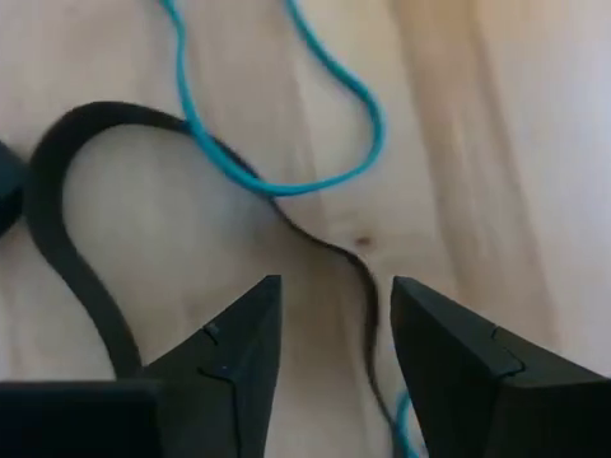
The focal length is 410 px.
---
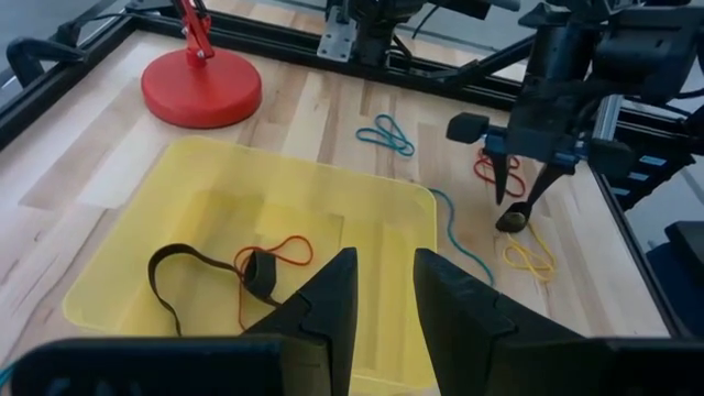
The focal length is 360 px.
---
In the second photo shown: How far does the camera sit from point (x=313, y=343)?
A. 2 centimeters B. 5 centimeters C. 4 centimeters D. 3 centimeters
B.
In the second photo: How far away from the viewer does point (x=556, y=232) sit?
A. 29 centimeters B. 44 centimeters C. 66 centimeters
B.
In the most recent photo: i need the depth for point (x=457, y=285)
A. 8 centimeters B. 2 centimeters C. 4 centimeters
A.
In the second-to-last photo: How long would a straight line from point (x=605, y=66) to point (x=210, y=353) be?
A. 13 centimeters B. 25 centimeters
A.
